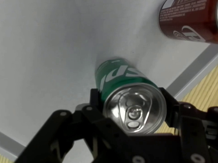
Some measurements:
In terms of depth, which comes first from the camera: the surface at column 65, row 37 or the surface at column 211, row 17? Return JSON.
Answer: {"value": "surface at column 211, row 17"}
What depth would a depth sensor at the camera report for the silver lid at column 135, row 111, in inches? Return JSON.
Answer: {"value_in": 6}
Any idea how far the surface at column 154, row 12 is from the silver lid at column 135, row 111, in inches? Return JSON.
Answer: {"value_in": 5}
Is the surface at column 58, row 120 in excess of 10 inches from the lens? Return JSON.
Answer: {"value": false}
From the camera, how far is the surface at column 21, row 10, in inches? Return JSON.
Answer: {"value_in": 8}
